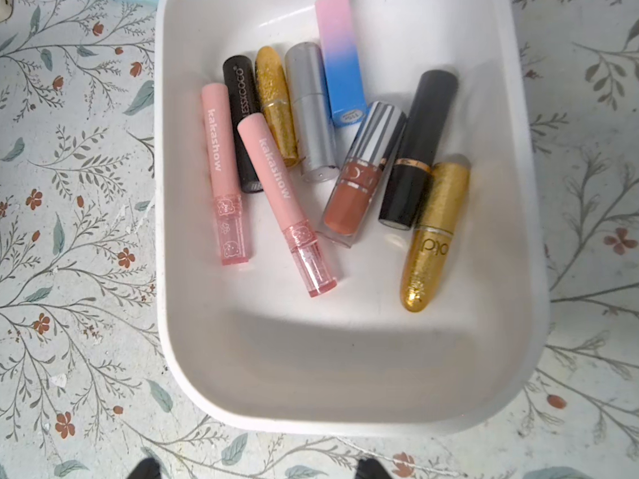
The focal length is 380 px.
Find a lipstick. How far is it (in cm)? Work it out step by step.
Pixel: (300, 237)
Edges: (247, 117), (324, 292)
Span in the image = √((324 - 247)² + (292 - 117)²) = 191 px
Real span ≈ 10.5 cm
Depth = focal length × real span / span in the image = 380 × 10.5 / 191 = 20.9 cm
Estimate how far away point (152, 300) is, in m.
0.27
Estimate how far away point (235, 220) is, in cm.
23.5
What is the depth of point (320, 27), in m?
0.23
